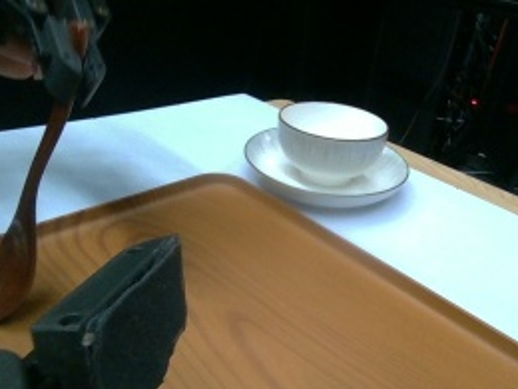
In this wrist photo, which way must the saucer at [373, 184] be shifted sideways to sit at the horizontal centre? left
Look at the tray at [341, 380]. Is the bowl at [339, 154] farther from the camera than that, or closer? farther
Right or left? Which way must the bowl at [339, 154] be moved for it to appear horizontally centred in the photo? left
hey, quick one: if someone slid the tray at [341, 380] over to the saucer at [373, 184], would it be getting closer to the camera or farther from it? farther
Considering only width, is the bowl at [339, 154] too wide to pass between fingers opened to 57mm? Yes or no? Yes.
